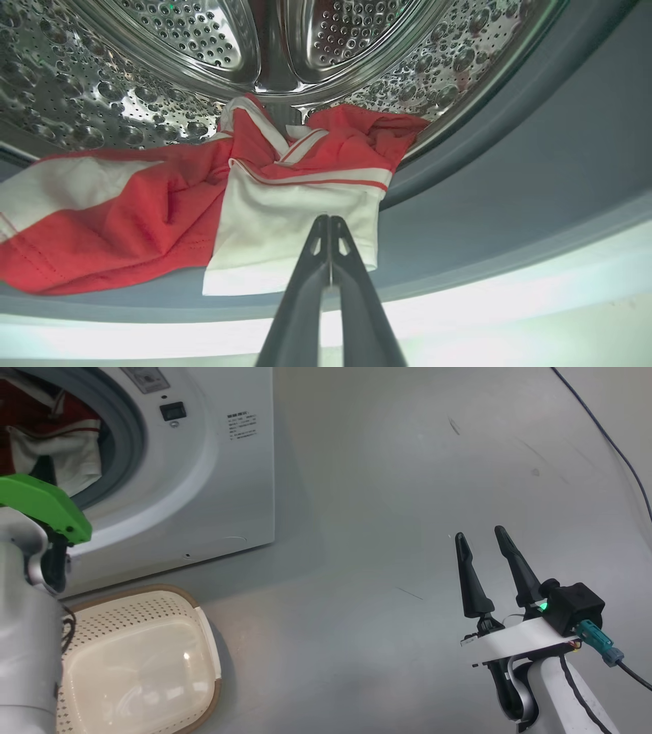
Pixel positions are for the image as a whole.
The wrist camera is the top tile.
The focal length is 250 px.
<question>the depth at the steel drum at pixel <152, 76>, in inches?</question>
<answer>12.5 inches</answer>
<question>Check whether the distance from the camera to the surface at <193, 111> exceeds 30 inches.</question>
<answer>no</answer>
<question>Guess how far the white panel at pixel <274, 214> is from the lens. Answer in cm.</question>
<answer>16.8 centimeters</answer>
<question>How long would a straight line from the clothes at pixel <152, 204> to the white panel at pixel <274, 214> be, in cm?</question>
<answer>7.6 centimeters</answer>
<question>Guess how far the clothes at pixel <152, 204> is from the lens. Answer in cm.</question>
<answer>15.4 centimeters</answer>
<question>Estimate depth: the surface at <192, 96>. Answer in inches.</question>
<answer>13.7 inches</answer>
